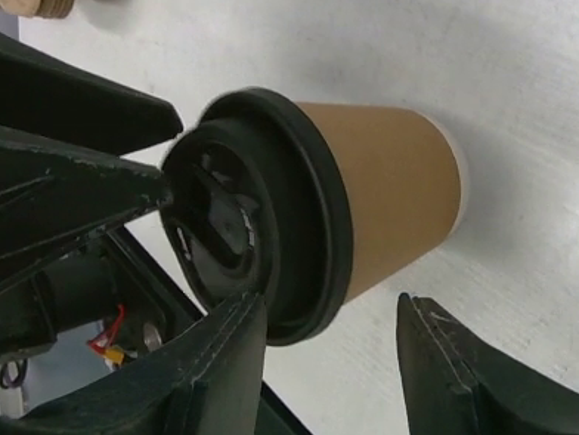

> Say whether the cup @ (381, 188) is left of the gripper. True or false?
False
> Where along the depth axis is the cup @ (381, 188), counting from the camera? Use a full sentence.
From the lens, the cup @ (381, 188) is about 0.193 m away.
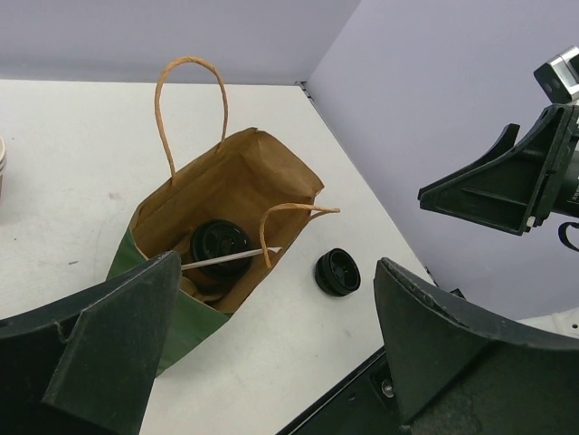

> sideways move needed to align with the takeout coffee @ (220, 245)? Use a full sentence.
The left/right displacement of the takeout coffee @ (220, 245) relative to the tool tip is 0.089 m left.
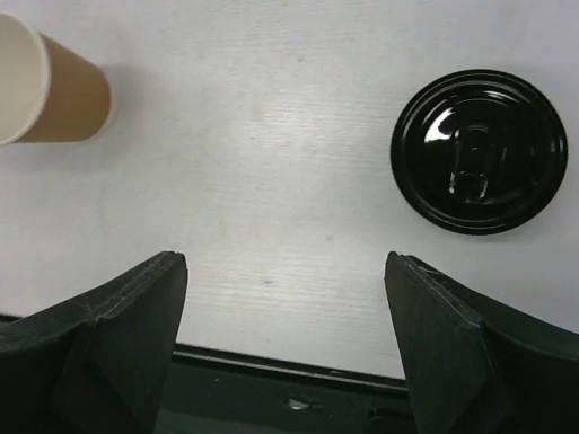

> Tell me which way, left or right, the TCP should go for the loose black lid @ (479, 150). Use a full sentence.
Relative to the end effector, the loose black lid @ (479, 150) falls on the right.
